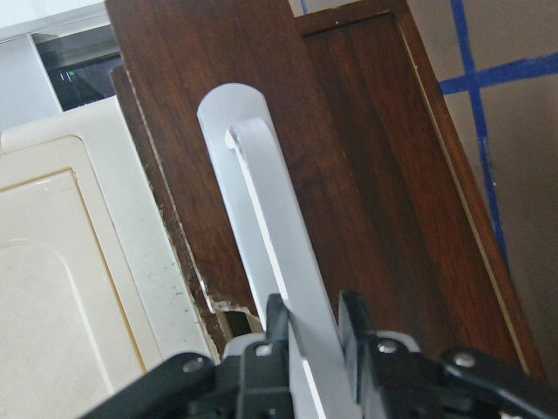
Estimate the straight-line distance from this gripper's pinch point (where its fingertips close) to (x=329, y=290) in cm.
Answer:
2.1

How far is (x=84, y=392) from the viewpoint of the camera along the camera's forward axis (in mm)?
241

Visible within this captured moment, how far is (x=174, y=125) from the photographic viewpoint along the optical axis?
0.563ft

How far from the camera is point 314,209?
0.587 feet

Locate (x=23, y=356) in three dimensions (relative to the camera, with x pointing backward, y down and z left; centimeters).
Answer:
(-23.7, 8.7, 15.3)

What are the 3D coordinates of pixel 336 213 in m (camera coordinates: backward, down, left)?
(-0.181, 0.002, -0.022)

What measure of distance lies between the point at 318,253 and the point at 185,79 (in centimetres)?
9.4

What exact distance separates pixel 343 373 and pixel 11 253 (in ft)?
0.684

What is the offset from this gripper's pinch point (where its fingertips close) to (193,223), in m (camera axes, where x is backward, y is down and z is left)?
(-0.011, -0.032, 0.050)

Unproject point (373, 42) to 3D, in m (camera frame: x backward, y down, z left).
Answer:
(-0.279, -0.113, -0.060)

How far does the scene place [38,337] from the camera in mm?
239

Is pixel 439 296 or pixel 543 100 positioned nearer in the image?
pixel 543 100

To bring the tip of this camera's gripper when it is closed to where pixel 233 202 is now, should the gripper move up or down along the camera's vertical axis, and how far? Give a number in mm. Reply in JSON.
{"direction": "up", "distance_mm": 41}

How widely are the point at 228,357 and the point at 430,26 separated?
0.253 m

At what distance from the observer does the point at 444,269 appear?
27.7 centimetres

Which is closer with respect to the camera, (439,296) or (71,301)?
(71,301)

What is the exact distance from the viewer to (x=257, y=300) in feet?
0.527

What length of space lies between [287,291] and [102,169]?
16.8cm

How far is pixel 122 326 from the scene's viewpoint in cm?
24.7

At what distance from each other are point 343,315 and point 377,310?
48mm

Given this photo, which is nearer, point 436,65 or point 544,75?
point 544,75

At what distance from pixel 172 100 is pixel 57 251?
13.4 cm

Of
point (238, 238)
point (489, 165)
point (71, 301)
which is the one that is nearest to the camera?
point (238, 238)

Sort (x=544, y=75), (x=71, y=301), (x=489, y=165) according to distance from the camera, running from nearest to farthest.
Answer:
(x=544, y=75) → (x=71, y=301) → (x=489, y=165)

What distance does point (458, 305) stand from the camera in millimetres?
277

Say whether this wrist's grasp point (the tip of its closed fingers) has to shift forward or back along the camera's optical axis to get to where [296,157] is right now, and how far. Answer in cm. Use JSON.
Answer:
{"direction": "forward", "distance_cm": 1.9}

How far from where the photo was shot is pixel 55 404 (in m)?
0.238
